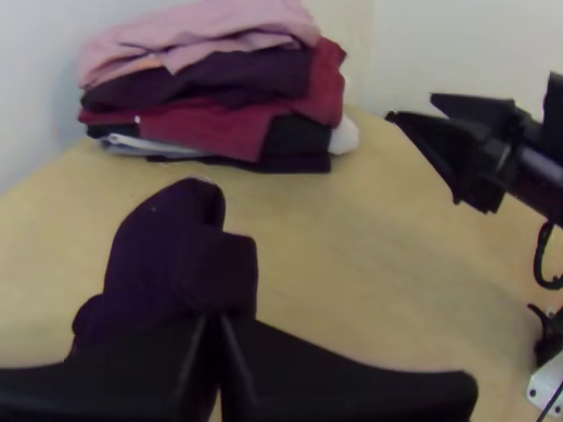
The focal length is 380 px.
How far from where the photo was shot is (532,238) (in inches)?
16.05

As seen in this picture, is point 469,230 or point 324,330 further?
point 469,230

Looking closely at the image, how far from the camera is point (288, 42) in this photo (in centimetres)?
40.1

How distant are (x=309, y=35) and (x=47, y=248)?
1.275ft

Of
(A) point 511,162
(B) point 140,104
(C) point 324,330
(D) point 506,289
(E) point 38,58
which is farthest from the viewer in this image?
(E) point 38,58

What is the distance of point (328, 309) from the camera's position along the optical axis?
1.095ft

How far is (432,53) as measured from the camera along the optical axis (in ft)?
4.96

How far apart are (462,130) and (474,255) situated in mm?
211

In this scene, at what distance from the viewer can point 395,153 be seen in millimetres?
509

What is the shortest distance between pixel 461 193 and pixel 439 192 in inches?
9.02

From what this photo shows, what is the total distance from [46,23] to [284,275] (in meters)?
0.50

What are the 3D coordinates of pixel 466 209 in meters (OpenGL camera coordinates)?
(0.238, 0.003, -0.436)

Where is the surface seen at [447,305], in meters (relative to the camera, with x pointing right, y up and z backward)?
(0.169, -0.091, -0.340)

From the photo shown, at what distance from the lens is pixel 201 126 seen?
41.7 cm

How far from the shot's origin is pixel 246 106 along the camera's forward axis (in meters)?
0.42

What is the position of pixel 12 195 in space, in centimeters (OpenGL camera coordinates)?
(-37.0, 2.4, -42.2)

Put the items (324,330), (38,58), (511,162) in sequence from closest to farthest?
(511,162), (324,330), (38,58)

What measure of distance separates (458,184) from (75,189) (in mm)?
437

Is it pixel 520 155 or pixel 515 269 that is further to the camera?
pixel 515 269

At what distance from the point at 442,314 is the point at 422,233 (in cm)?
10.3

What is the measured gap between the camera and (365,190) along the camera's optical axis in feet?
1.48

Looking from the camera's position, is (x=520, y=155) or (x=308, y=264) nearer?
(x=520, y=155)

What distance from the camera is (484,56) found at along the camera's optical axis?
135.9cm
